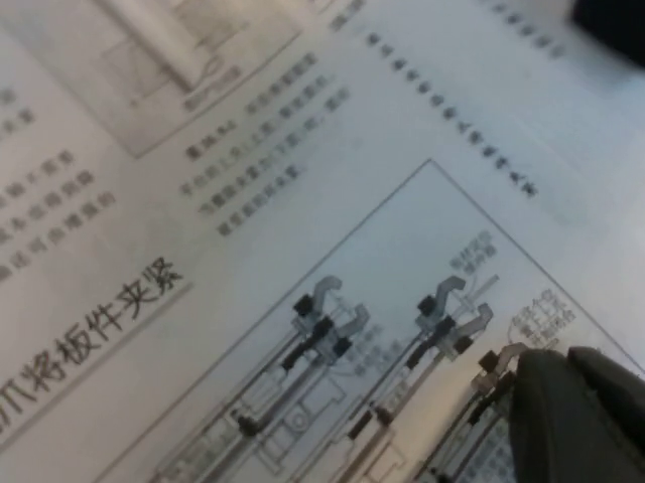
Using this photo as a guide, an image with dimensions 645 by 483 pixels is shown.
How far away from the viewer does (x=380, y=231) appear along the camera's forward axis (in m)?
0.134

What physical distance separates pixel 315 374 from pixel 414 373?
0.021 meters

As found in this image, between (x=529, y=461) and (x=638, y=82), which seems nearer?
(x=529, y=461)

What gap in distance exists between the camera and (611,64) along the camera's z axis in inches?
5.85

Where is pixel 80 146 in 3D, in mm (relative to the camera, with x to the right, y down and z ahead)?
(-52, -23, 133)

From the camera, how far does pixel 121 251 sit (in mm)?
128

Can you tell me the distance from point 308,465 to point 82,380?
48 millimetres

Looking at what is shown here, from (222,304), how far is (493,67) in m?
0.085

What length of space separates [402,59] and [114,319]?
0.289 feet

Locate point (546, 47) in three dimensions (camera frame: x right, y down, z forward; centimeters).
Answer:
(5.5, -4.9, 14.9)

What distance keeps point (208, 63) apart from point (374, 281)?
2.49 inches

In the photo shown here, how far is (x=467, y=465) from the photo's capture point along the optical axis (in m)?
0.123

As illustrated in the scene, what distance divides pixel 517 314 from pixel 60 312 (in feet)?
0.312

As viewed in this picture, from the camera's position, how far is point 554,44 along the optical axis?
0.149 meters

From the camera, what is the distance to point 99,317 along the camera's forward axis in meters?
0.124

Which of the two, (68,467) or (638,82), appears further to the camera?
(638,82)

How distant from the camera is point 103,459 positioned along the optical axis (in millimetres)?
118

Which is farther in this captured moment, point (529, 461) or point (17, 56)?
point (17, 56)

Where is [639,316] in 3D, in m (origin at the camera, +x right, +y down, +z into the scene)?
(0.070, 0.014, 0.135)

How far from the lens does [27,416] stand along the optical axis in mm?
119

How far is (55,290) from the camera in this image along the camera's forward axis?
12.5cm
